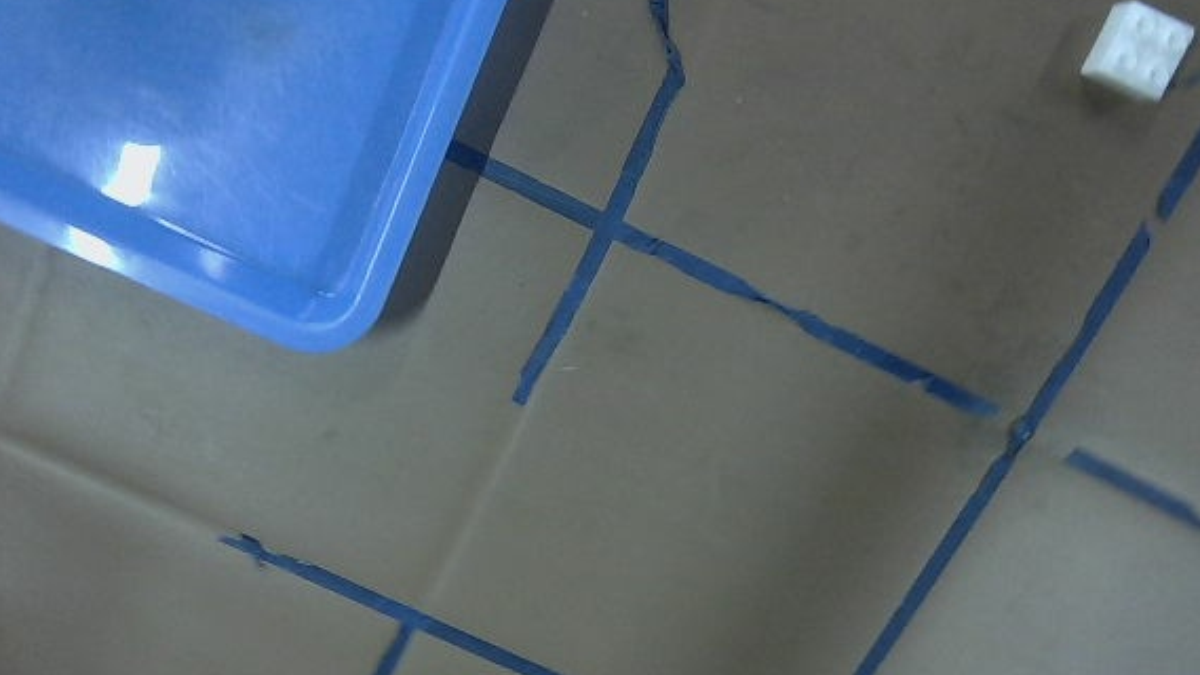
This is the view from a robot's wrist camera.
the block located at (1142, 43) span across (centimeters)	4
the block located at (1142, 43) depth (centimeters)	43
